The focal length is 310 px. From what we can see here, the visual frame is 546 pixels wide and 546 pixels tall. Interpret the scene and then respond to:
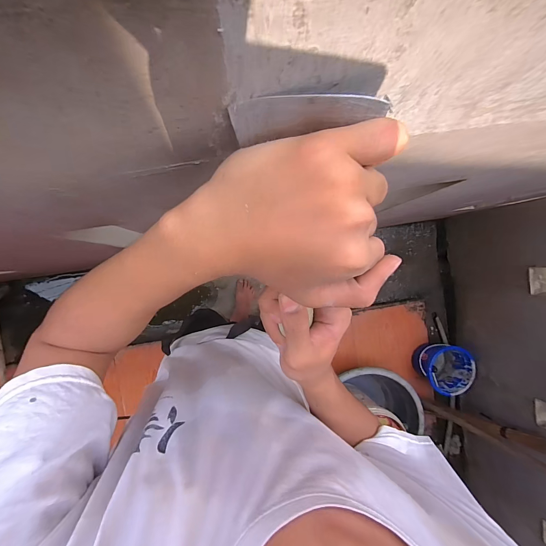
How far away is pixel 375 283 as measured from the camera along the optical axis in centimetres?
18.3

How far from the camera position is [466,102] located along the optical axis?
188 millimetres

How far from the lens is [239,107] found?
5.76 inches

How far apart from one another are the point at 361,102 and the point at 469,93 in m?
0.079

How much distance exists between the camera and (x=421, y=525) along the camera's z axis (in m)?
0.239

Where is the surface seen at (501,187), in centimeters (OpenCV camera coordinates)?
(74.1, -27.4, 104.2)

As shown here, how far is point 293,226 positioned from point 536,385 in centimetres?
154.5

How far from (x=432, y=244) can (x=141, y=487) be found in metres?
1.781

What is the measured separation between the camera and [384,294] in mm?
1698

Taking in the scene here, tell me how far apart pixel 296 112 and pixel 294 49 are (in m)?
0.033

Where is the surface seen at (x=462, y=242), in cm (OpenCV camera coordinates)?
(91.8, -14.4, 153.7)

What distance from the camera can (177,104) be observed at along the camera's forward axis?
139 millimetres

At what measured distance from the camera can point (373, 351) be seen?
1.682m

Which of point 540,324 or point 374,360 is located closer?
point 540,324

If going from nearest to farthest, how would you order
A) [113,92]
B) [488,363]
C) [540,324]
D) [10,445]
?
[113,92], [10,445], [540,324], [488,363]

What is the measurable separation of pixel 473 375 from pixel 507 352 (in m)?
0.223

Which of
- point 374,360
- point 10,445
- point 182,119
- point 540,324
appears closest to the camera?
point 182,119

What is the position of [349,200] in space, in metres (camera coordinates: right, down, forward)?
(0.034, -0.032, 0.141)

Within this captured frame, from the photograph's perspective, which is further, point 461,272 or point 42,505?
point 461,272

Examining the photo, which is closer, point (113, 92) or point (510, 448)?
point (113, 92)

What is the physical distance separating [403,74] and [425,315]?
68.73 inches

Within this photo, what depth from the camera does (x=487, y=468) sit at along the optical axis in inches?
58.70

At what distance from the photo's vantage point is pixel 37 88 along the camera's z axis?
0.372 ft
